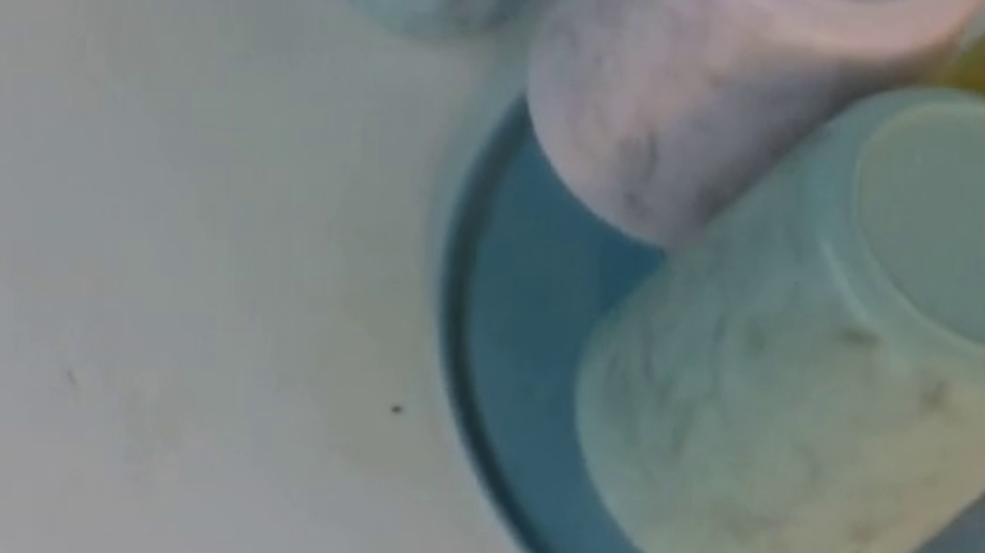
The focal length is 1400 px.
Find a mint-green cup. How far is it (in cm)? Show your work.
Position in the image: (886, 324)
Endpoints: (732, 207), (981, 495)
Size in pixels = √((981 - 732)² + (495 - 207)²) = 381 px
Physical size ≈ 6.4 cm
Distance = focal length · physical size / size in pixels = 1400 · 6.4 / 381 = 23.5 cm
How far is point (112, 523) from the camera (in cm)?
33.1
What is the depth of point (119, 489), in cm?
33.4
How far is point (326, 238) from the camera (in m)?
0.361
